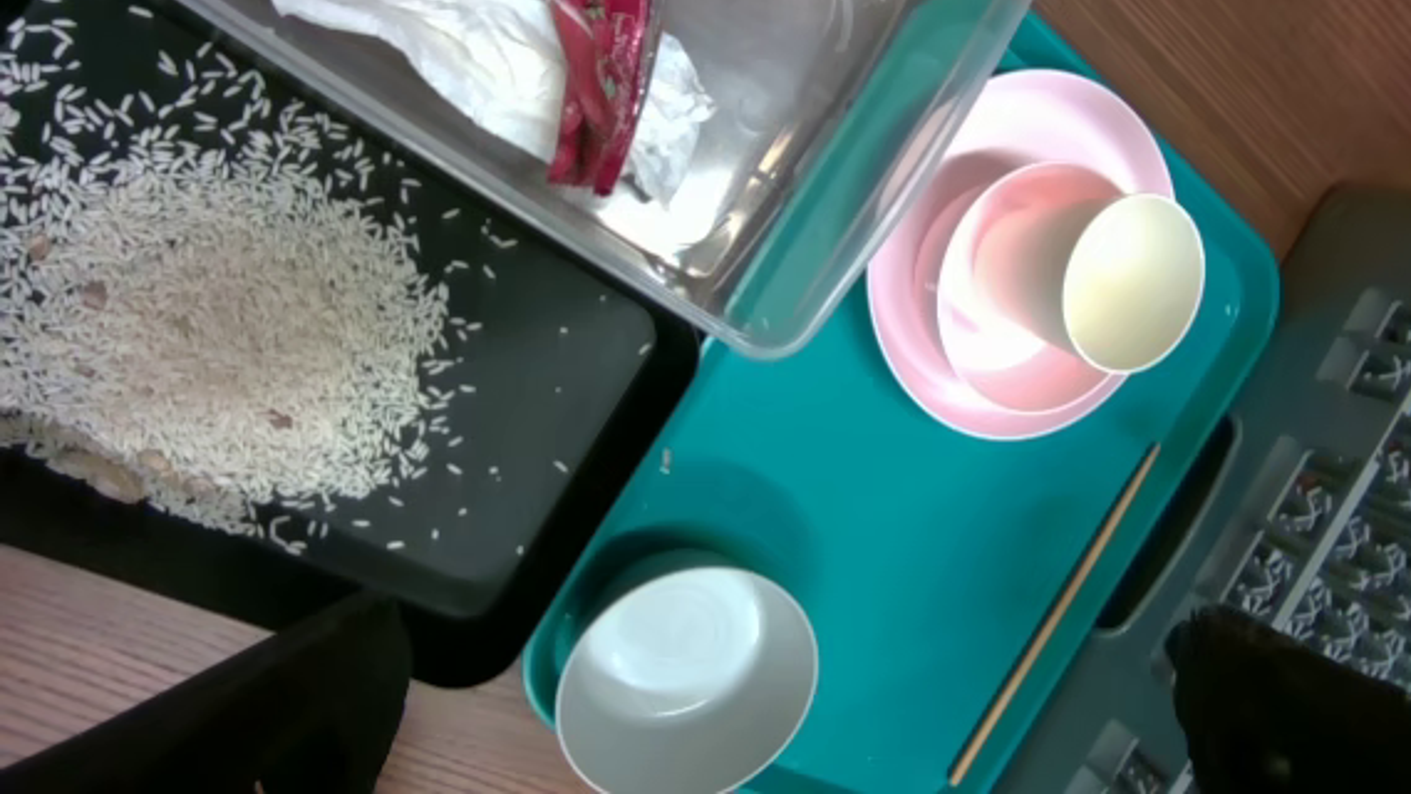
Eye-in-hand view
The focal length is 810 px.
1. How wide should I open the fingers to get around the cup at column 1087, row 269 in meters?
Roughly 0.064 meters.
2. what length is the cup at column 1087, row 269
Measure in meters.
Roughly 0.100 meters.
